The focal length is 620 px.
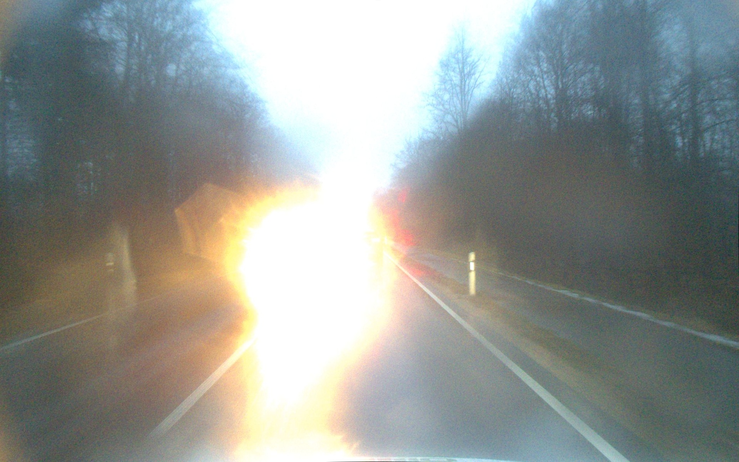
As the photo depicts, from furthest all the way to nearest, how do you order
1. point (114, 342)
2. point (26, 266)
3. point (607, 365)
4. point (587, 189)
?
point (587, 189) > point (26, 266) > point (114, 342) > point (607, 365)

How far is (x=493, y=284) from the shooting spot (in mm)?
15295

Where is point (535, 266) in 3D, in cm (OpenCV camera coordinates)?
(869, 202, 3387)

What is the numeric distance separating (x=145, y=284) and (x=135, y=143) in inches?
613

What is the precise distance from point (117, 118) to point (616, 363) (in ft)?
115

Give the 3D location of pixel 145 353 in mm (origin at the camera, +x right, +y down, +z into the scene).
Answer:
(-2921, 1524, 7890)

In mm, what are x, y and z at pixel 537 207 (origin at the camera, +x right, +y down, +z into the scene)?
(8832, -1020, 33931)

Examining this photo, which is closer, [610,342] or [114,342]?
[610,342]

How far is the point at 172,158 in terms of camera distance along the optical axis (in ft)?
111

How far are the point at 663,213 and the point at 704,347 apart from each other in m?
13.2

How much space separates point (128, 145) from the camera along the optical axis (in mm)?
37121

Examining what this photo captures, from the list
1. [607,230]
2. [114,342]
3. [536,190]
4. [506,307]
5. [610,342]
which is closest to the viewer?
[610,342]

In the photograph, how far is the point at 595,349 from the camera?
810cm

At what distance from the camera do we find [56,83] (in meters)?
30.7

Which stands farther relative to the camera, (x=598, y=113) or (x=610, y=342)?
(x=598, y=113)

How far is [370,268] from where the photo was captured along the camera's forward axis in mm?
25145

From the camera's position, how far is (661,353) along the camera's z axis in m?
8.35

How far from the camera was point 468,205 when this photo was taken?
55136mm

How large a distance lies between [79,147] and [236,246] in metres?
24.2

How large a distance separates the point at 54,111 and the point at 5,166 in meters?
15.1

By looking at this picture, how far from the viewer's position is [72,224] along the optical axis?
31.6 meters

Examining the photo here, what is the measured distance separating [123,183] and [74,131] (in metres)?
5.53

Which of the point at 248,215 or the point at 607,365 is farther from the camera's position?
the point at 248,215
